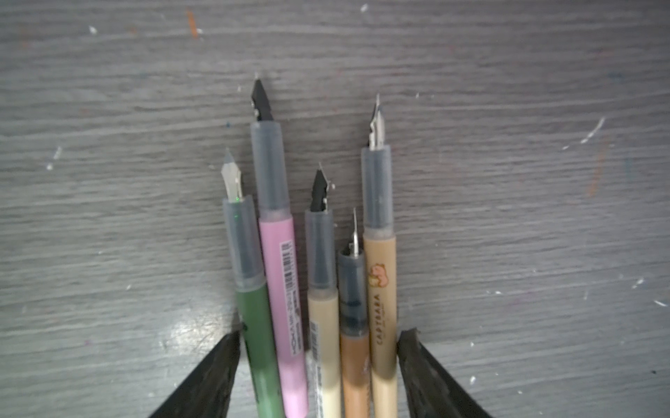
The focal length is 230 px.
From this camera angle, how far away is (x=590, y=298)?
0.353 feet

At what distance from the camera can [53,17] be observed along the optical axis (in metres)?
0.07

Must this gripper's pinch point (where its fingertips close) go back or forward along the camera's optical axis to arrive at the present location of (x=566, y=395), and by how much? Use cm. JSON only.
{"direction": "forward", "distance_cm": 2.2}

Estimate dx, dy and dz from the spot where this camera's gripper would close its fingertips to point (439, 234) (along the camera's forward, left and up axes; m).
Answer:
(0.002, -0.049, 0.042)

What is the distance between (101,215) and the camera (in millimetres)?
85

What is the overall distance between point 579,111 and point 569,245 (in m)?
0.05

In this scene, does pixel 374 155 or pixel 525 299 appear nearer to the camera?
pixel 374 155

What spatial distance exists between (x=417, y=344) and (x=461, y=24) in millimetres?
108

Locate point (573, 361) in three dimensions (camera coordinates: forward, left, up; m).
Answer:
(0.113, -0.121, -0.068)

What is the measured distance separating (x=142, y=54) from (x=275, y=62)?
0.143 feet

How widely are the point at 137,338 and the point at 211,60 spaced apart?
104 millimetres

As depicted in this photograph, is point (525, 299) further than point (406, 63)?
Yes

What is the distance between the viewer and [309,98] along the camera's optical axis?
8.4 cm

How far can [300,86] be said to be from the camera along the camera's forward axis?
8.3 centimetres

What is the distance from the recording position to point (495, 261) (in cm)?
10.0

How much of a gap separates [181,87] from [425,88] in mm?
87

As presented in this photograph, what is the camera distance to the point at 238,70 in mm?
81

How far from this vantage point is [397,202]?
0.304ft

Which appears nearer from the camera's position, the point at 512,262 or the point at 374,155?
the point at 374,155

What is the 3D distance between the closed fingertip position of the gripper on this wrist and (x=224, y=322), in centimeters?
4.0

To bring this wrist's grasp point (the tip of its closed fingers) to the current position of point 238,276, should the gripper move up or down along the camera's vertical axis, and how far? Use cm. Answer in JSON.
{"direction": "up", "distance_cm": 2.9}

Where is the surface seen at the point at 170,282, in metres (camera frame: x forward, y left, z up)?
(0.092, 0.059, -0.026)

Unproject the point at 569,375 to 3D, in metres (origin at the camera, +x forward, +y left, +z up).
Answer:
(0.114, -0.121, -0.075)

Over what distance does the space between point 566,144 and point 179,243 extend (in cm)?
15.8

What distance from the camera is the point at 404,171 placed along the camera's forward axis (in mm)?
91
